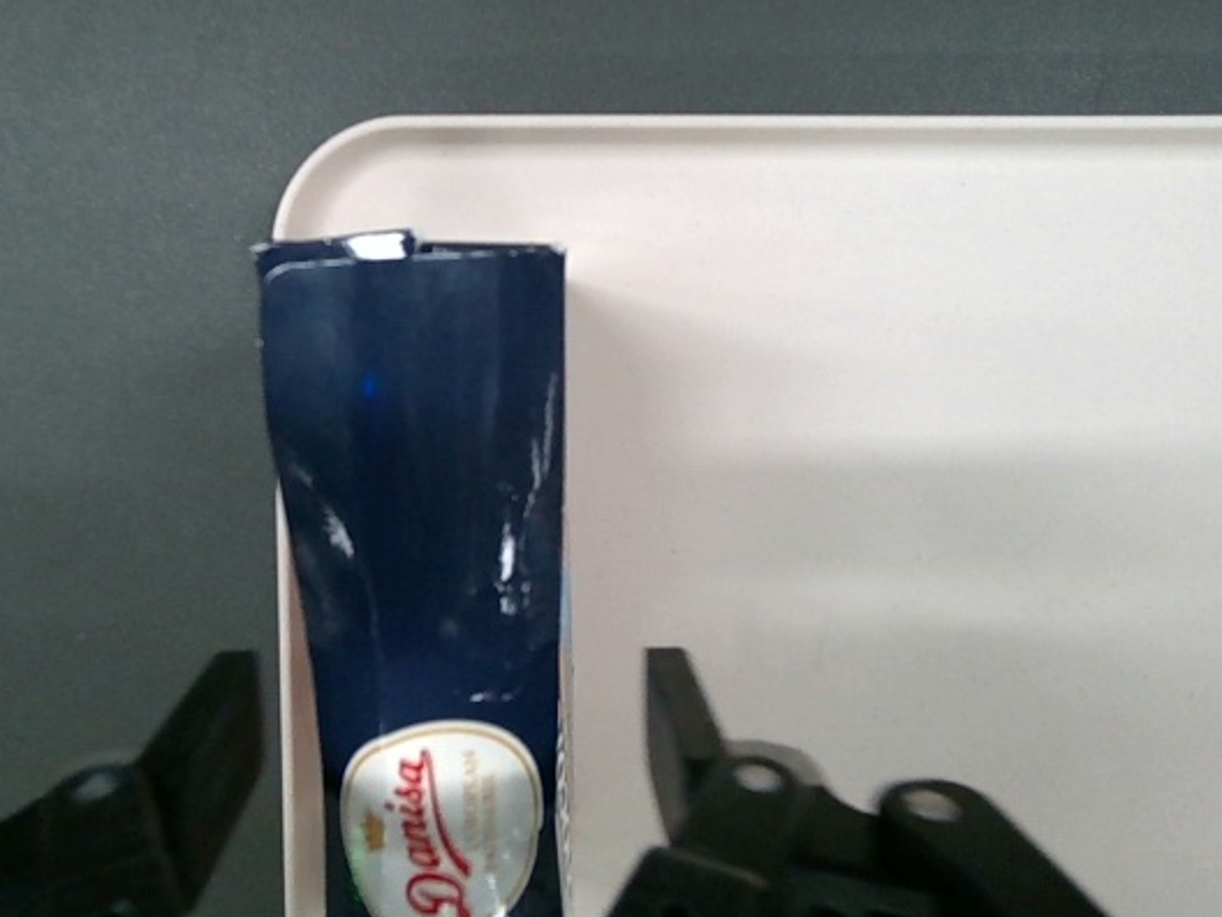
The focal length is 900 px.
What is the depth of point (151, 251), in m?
0.21
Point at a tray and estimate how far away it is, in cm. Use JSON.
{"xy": [919, 394], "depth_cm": 19.3}
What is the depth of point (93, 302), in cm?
20.8
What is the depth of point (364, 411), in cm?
12.9
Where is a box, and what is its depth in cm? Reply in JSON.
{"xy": [422, 508], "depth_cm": 13.1}
